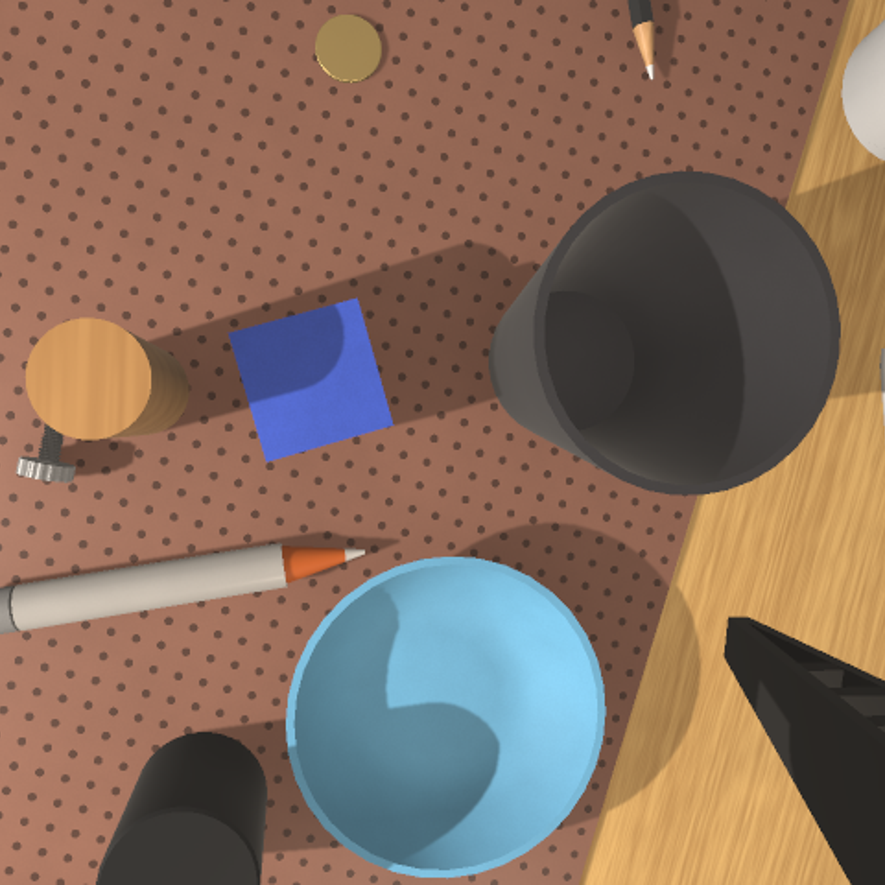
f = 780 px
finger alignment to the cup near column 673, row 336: Right by 112 mm, then up by 11 mm.
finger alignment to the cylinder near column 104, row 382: Left by 72 mm, then up by 10 mm.
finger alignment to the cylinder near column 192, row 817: Left by 52 mm, then down by 124 mm.
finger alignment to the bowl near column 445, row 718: Right by 30 mm, then down by 136 mm.
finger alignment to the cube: Left by 18 mm, then up by 2 mm.
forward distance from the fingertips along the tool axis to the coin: 235 mm.
